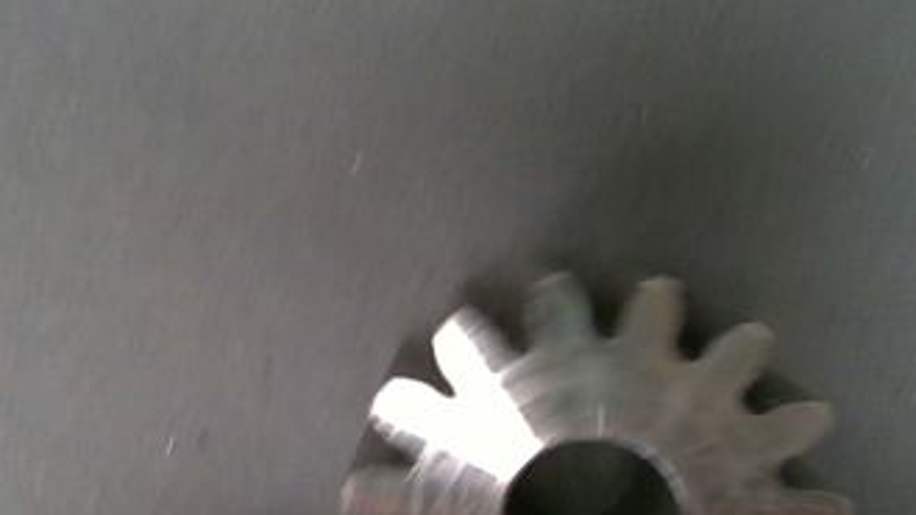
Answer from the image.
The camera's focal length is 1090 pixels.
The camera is 11.1 cm above the table.
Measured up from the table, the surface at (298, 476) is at 0.0 cm.
